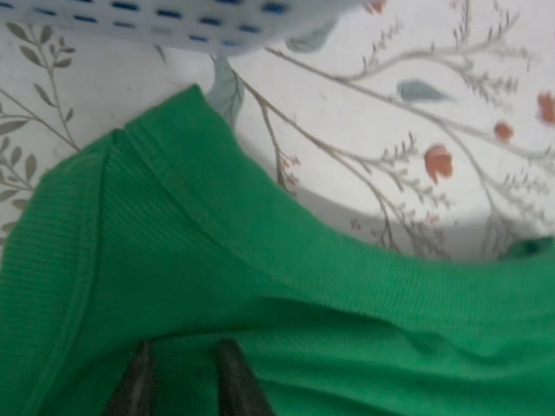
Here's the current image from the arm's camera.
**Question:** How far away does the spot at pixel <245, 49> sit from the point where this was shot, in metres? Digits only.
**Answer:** 0.106

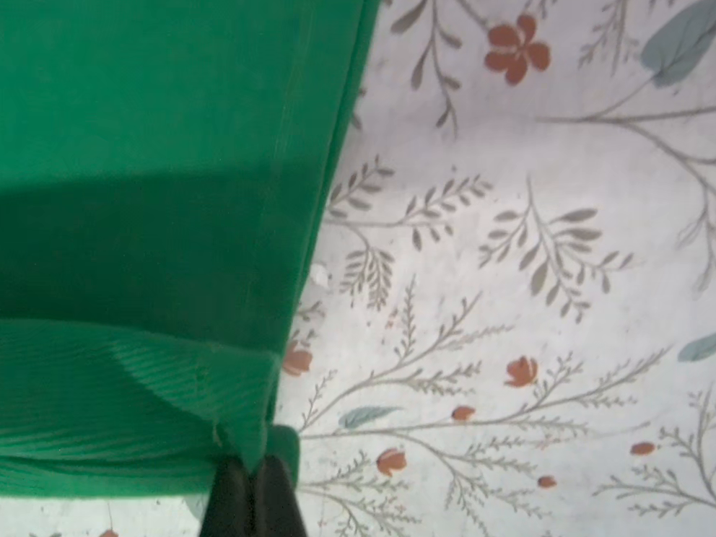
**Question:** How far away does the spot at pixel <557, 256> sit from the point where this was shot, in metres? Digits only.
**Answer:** 0.179

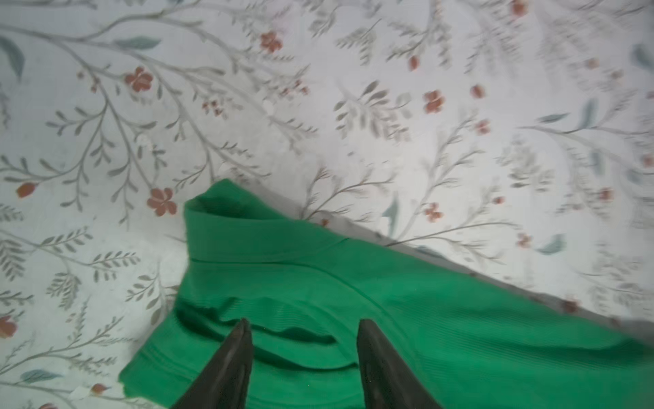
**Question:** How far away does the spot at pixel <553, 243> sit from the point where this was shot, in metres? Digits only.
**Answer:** 0.191

